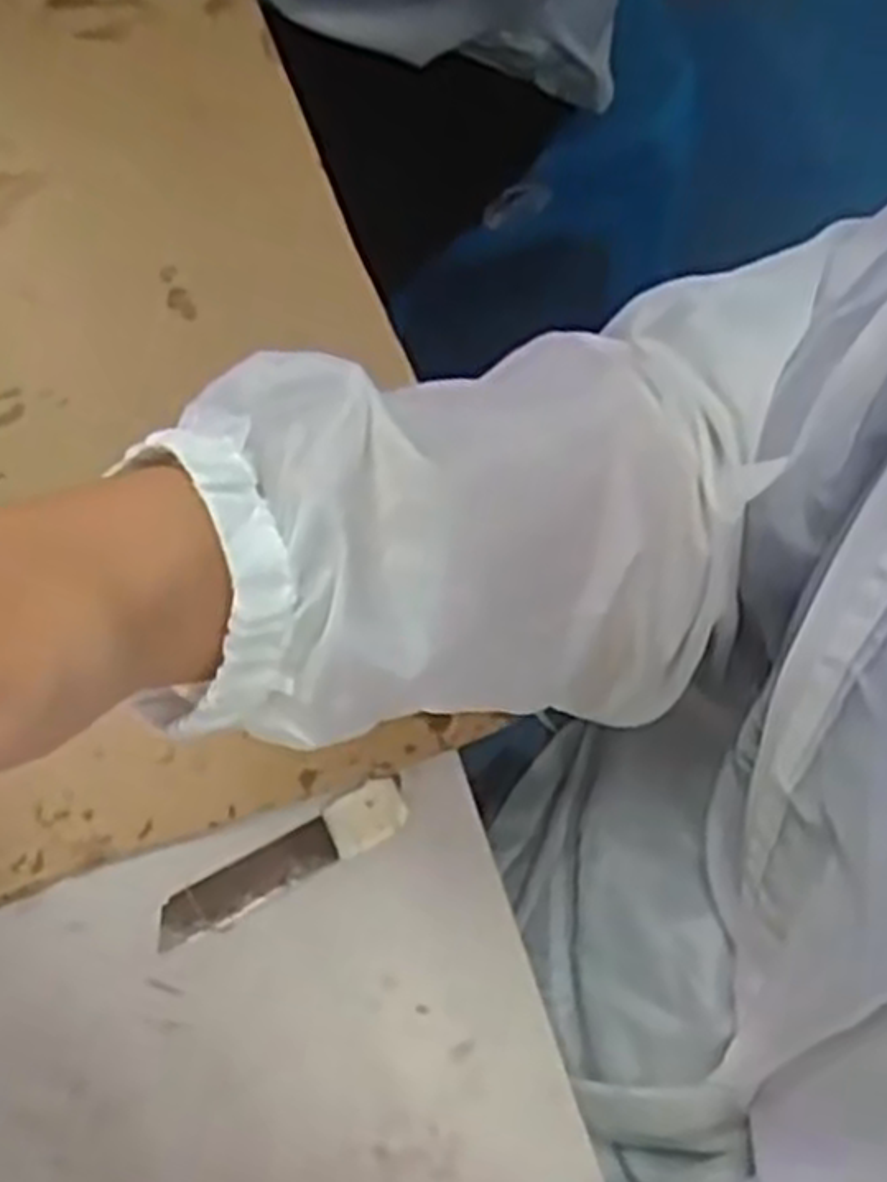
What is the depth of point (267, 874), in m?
0.429
